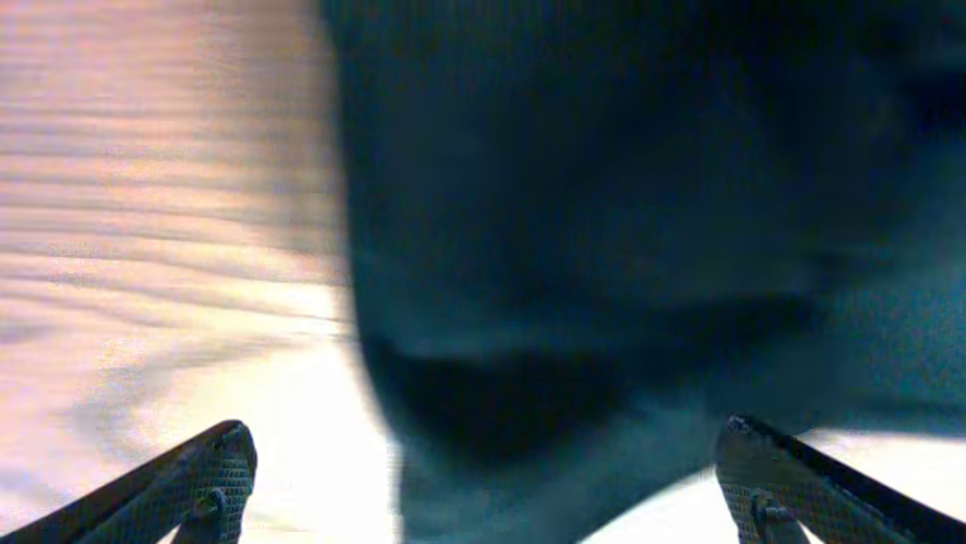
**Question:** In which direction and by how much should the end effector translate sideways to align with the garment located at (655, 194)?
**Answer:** 1.5 in right

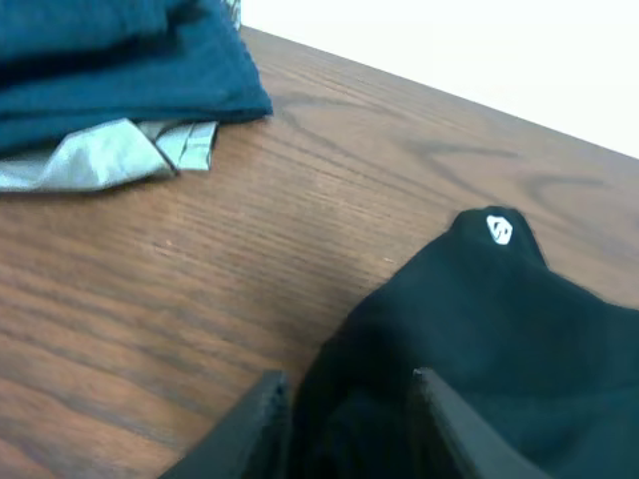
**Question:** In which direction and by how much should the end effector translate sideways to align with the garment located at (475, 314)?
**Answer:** 2.7 in right

